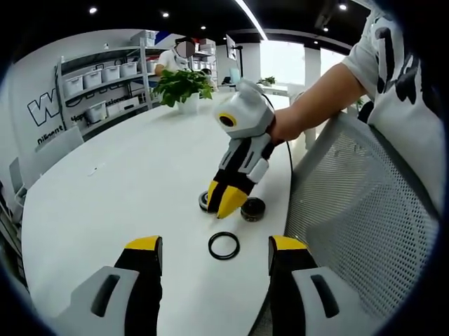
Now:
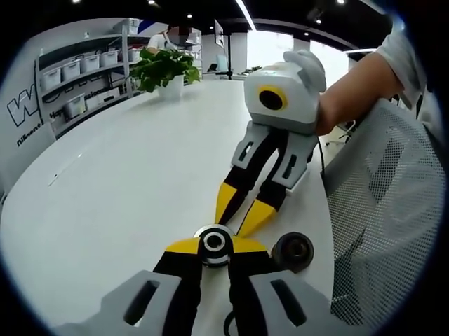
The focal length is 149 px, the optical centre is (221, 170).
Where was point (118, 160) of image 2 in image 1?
[152, 159]
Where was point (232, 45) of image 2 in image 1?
[245, 58]
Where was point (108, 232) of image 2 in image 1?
[148, 198]
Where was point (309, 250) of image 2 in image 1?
[264, 207]
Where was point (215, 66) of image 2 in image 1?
[229, 78]
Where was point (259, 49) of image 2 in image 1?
[272, 59]
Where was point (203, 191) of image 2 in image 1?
[208, 177]
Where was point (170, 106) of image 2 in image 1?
[188, 119]
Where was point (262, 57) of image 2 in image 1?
[274, 67]
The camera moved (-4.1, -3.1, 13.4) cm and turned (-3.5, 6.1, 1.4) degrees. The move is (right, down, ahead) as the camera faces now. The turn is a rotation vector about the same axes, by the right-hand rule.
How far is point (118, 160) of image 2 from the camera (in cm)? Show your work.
Same point in image 1: (152, 159)
Lens distortion: too large to triangulate
Depth ≈ 25.5 cm
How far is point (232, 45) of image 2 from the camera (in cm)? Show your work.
Same point in image 1: (245, 58)
Lens distortion: too large to triangulate
Depth ≈ 379.9 cm
